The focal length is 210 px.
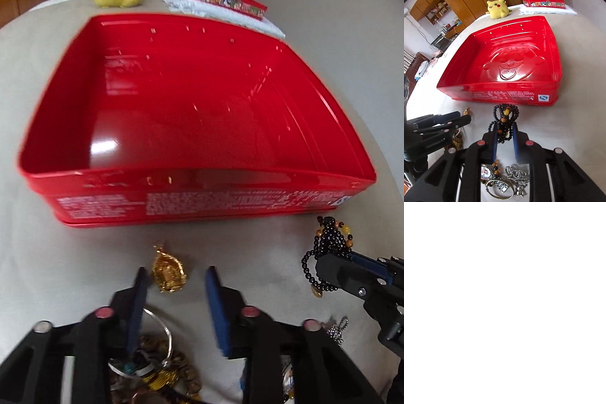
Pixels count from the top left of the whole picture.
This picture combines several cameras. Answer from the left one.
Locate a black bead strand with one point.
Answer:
[332,238]

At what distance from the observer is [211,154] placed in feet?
0.578

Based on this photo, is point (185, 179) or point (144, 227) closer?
point (185, 179)

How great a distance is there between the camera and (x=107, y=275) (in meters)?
0.116

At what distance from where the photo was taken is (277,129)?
8.67 inches

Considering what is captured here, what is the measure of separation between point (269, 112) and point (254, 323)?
0.231 meters

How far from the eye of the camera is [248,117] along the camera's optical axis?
21.3cm

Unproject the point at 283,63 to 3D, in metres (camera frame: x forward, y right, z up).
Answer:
(0.222, 0.114, 0.185)

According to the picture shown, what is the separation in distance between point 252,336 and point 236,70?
30.2 cm

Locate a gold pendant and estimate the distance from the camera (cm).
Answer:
[170, 273], 12.3 cm

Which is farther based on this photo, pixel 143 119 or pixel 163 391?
pixel 143 119

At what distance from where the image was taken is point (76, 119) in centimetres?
15.0

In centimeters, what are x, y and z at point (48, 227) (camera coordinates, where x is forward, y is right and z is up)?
(11.5, -10.3, -1.6)

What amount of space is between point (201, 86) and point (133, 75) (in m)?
0.077

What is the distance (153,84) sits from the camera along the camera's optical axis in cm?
19.9

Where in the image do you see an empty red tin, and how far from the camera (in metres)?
[211, 191], 0.112 metres

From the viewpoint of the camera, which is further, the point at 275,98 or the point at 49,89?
the point at 275,98

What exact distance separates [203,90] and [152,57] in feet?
0.278

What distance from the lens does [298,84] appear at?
0.688ft

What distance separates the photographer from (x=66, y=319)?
9.5cm
